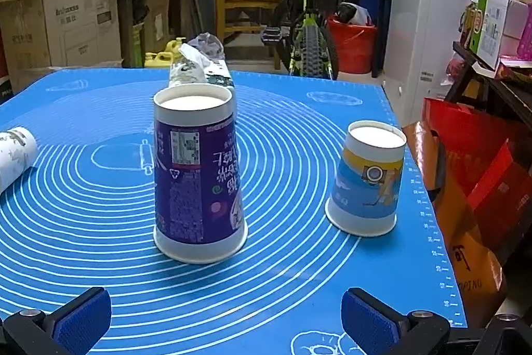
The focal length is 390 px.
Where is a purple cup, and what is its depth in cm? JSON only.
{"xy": [199, 177], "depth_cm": 26.7}
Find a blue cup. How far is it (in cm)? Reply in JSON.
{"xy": [368, 177], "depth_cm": 30.3}
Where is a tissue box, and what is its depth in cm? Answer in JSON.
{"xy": [201, 68], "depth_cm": 50.0}
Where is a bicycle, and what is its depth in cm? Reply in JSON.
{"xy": [305, 8], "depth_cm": 115.8}
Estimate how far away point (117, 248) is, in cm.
31.8
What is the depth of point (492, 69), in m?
0.83
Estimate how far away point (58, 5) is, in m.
1.03
